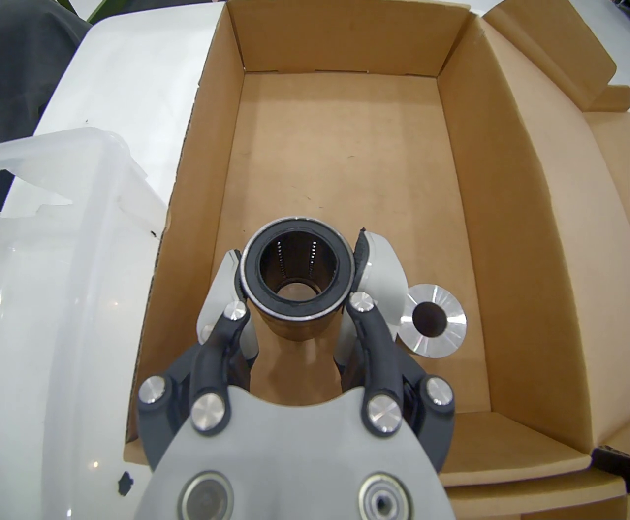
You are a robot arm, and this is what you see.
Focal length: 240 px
I'd like the distance from the camera to the point at (520, 33). (in centimetres) Roughly is fine.
Answer: 18
What distance separates the point at (294, 316) from the camera? (in centimetres) Roughly is fine.
Answer: 9
nearer the camera? the point at (82, 134) or the point at (470, 381)
Answer: point at (82, 134)
